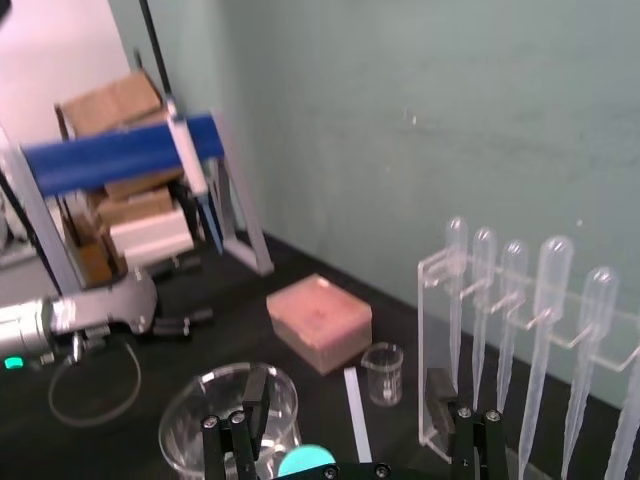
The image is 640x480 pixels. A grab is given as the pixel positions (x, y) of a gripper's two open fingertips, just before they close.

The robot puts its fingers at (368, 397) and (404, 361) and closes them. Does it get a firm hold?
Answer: Yes

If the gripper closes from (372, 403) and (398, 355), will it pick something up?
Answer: Yes

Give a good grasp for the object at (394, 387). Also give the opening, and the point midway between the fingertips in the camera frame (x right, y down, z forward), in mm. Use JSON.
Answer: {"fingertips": [[354, 378], [413, 376]], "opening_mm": 62, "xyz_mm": [63, 138, 414]}

